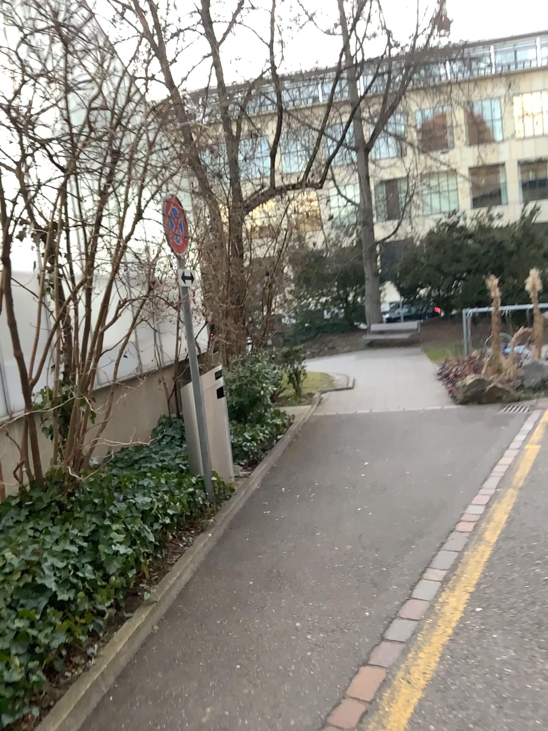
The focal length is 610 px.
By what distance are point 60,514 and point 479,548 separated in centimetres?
244

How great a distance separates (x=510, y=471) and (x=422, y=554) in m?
1.64

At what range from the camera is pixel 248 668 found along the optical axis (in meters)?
2.58

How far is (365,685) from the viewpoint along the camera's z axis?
2.39m

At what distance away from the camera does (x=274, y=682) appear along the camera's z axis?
2.47 meters

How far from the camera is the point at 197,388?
186 inches

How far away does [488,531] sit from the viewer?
3789mm

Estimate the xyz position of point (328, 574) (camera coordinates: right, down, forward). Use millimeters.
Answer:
(311, 1214, 3398)

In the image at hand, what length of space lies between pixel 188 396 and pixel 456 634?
265cm

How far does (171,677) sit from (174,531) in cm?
134

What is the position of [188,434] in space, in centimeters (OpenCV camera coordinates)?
(-65, 59, 464)

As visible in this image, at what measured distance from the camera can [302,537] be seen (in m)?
3.98

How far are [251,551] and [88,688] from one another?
1.51m

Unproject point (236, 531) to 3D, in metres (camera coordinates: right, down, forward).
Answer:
(-0.25, 1.20, 4.18)

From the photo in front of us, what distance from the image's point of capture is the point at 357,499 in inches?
181

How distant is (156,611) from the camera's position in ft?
9.90

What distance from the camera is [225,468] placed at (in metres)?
4.72
